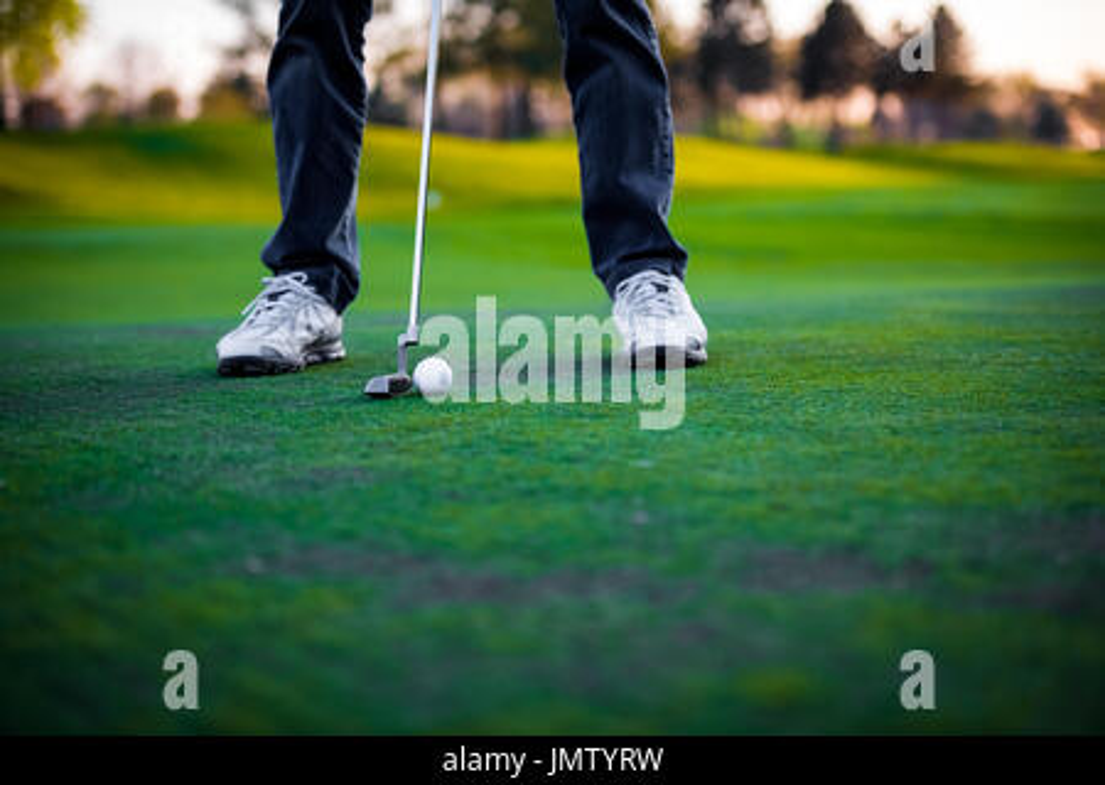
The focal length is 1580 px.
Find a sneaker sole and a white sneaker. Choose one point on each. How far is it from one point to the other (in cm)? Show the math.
Sneaker sole: at (278, 364), depth ≈ 192.9 cm
White sneaker: at (283, 329), depth ≈ 195.4 cm
Difference across the image ≈ 4.3 cm
Depth difference = 195.4 − 192.9 = 2.5 cm
Straight-line distance = √(difference across the image² + depth difference²) = √(4.3² + 2.5²) = 5.0 cm
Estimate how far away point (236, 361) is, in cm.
190.4
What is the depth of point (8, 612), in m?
1.183
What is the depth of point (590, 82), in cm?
202.7
